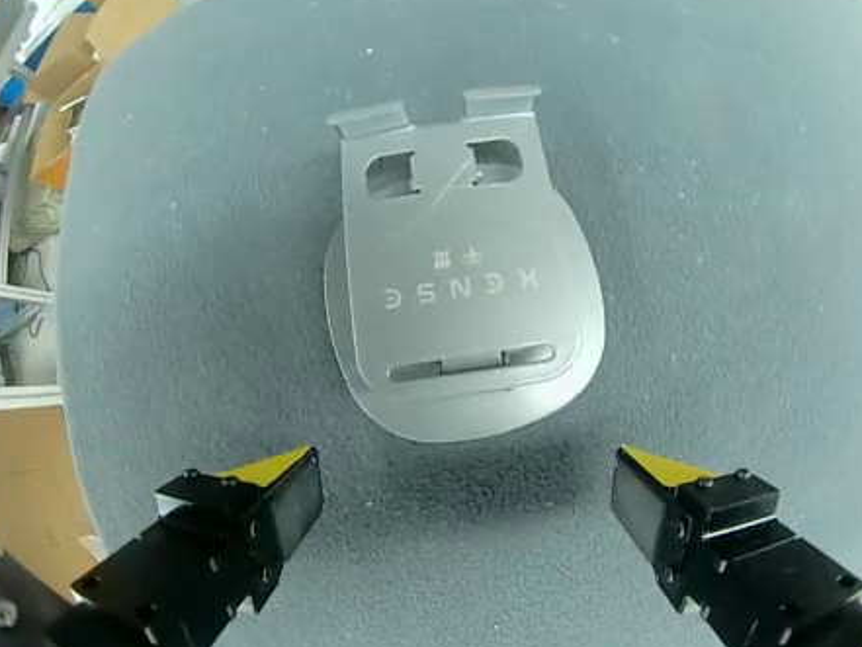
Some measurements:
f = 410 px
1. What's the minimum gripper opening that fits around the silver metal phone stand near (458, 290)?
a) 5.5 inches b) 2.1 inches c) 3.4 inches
c
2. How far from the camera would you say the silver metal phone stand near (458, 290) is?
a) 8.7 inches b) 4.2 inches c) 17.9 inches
b
